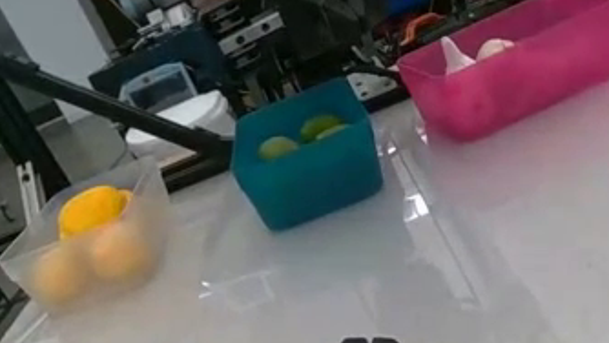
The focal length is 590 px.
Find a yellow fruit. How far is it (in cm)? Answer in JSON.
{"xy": [99, 205], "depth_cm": 55.6}
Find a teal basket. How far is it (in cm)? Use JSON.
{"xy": [309, 183], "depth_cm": 49.7}
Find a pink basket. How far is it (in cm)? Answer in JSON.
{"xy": [564, 26], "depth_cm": 49.6}
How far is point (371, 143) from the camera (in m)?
0.486
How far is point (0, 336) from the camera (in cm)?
55.7
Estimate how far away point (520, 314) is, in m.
0.316
